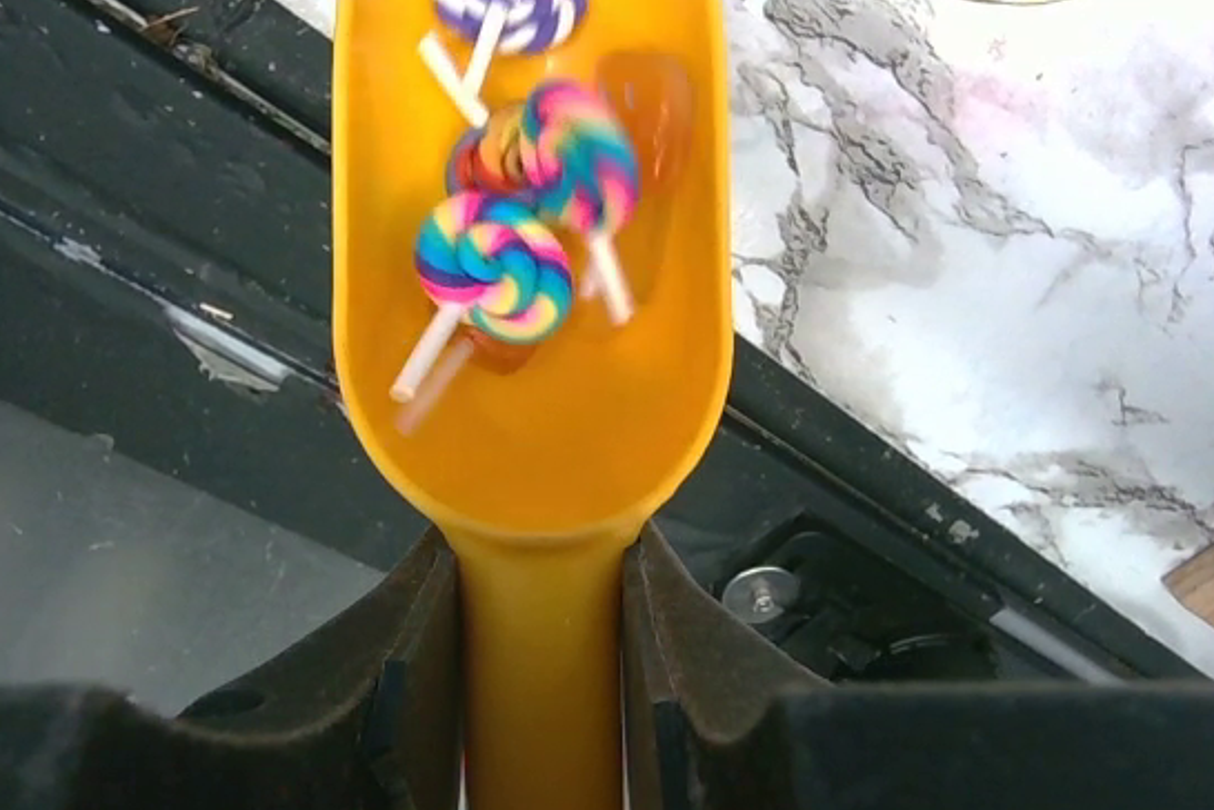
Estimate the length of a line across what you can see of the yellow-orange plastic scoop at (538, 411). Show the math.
Actual span ≈ 5.3 cm
Endpoints: (350, 411), (719, 411)
Apparent span = 719 - 350 = 369 px
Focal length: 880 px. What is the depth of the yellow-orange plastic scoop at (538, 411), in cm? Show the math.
Depth = focal length * actual span / apparent span = 880 * 5.3 / 369 = 12.6 cm
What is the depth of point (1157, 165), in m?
0.25
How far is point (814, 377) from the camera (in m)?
0.28
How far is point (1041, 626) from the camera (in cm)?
37.2
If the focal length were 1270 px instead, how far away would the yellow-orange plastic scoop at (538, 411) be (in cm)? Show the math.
Depth = focal length * actual span / apparent span = 1270 * 5.3 / 369 = 18.2 cm
